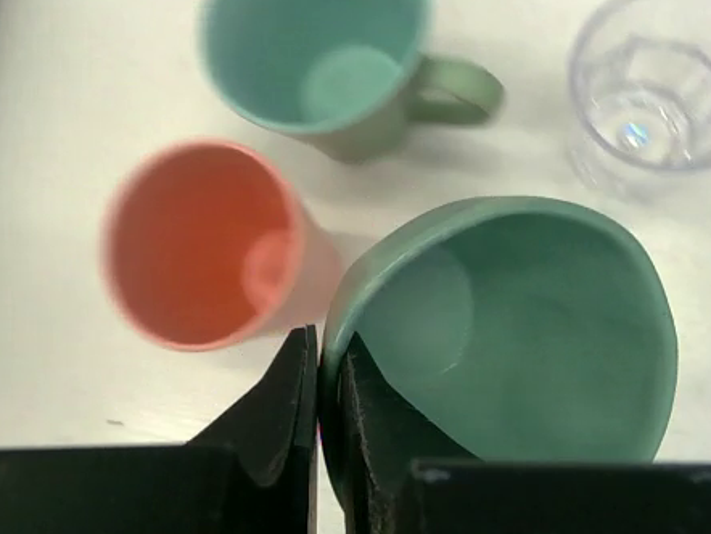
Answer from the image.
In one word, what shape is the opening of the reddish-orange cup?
Round

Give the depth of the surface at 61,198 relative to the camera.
Close to 41.5 cm.

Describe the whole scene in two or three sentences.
Seen from above, a black gripper grasps the edge of a green cup over a pale surface. Around it are a reddish-orange cup, a teal mug with a handle, and a clear cup that is partly out of frame. The cups in the background look slightly blurry.

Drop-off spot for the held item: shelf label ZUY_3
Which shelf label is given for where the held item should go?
The held item should go to shelf label ZUY_3.

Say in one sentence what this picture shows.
A dark gripper is holding the rim of a green cup above a pale surface, with other cups nearby.

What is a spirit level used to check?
A spirit level is used to check whether a surface is perfectly horizontal or vertical.

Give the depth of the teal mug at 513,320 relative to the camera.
Around 17.9 cm.

